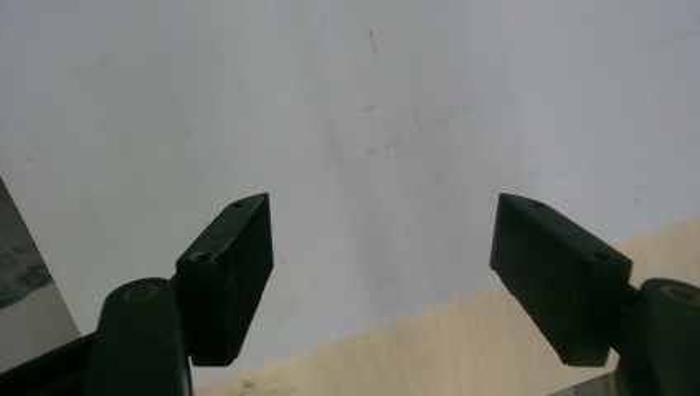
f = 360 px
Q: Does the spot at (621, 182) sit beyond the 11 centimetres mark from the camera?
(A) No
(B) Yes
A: (B)
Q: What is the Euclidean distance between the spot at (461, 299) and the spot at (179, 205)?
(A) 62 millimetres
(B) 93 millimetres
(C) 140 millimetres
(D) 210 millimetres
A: (D)
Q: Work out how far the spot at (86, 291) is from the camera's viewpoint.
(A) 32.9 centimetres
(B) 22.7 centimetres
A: (B)
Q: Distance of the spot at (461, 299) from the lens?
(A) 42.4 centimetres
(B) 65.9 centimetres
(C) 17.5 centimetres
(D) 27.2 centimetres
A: (D)
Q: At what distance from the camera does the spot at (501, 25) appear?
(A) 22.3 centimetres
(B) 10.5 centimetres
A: (A)
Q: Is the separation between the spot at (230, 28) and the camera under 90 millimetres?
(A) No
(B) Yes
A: (A)
